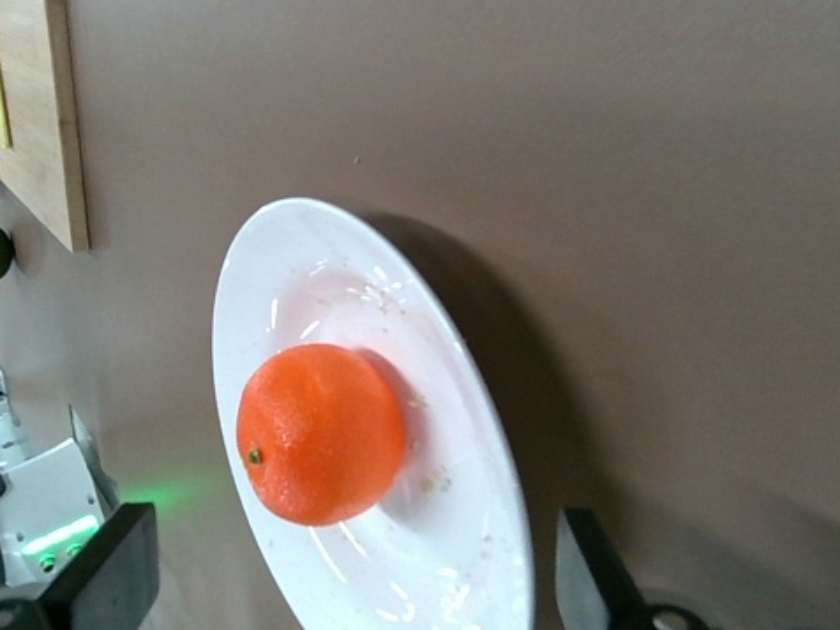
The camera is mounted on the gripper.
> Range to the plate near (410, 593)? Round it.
30 centimetres.
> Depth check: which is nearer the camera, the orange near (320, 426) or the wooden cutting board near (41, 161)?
The orange.
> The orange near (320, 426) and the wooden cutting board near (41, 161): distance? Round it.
57 centimetres.
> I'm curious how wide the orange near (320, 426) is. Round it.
6 centimetres.
